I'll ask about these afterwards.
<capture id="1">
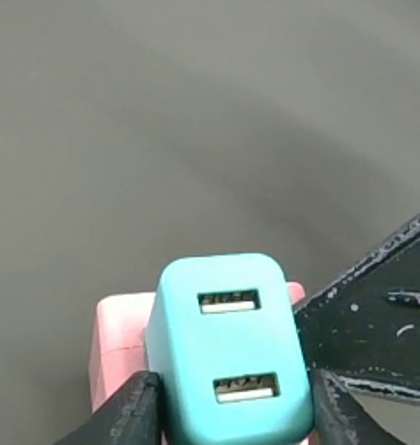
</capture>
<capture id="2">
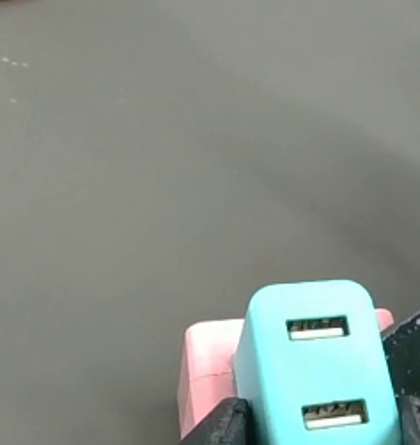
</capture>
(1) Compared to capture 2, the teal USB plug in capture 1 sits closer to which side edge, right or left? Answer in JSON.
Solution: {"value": "left"}
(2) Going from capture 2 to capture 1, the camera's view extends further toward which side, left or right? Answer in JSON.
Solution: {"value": "right"}
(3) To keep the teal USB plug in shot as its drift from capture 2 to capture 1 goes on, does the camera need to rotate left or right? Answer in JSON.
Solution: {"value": "left"}
